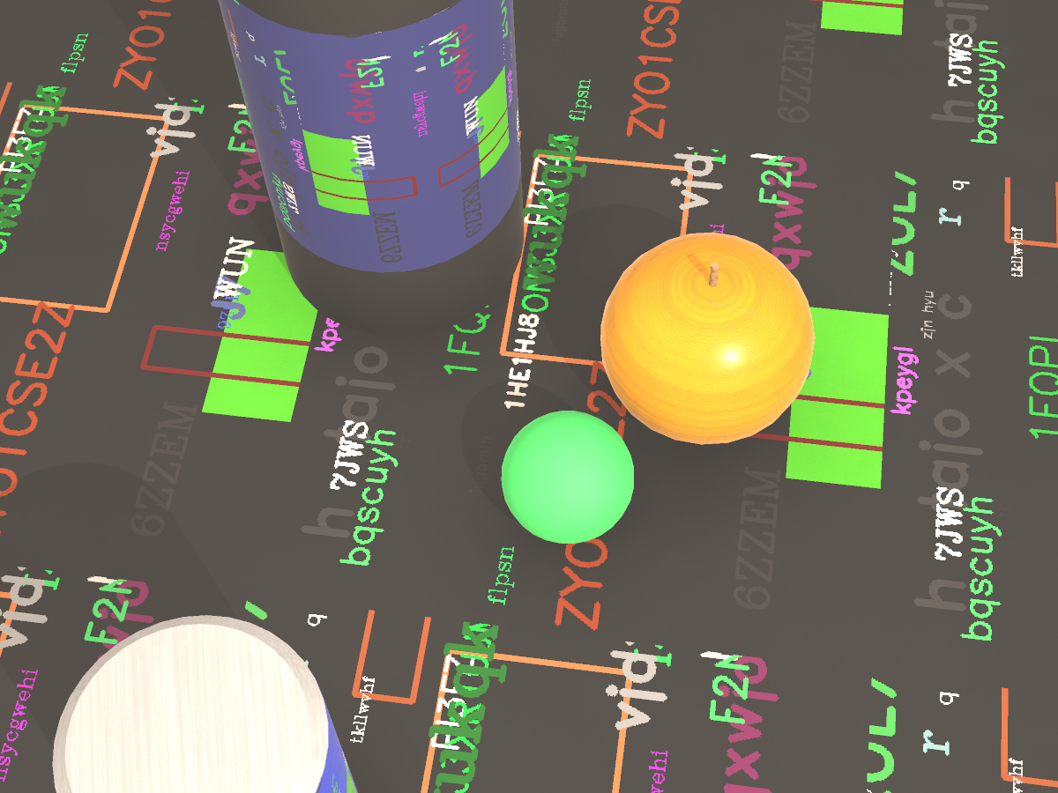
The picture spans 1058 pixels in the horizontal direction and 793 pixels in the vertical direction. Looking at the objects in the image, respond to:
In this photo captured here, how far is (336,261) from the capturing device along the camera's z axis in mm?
577

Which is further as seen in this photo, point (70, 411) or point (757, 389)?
point (70, 411)

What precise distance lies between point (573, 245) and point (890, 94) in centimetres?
14.0

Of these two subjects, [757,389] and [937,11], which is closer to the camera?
[757,389]

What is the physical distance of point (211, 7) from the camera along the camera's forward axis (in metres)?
0.693

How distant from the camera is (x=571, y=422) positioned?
0.545m

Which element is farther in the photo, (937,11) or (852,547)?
(937,11)

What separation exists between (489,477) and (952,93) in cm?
23.9

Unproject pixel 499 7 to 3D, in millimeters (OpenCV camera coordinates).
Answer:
(-9, -114, 507)

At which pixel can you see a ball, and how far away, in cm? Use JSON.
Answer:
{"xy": [568, 477], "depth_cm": 53.5}

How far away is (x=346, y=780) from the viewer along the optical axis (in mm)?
447

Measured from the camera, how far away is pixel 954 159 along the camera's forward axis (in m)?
0.644

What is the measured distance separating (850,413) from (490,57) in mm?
178

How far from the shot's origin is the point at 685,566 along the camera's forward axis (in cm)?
56.3

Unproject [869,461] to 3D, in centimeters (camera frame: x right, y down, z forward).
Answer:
(11.4, 2.2, 58.1)

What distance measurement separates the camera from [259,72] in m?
0.508

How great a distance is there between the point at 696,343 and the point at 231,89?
0.238 metres

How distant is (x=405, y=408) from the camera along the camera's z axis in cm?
59.6
